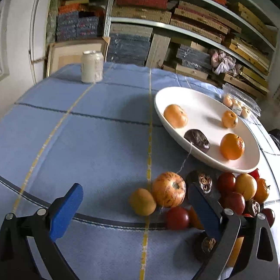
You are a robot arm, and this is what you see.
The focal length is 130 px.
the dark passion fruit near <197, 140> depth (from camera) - 179mm.
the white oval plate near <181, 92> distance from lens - 308mm.
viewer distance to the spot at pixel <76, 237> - 95mm.
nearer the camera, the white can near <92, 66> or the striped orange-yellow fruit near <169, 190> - The striped orange-yellow fruit.
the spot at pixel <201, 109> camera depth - 317mm.
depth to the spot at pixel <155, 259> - 93mm.
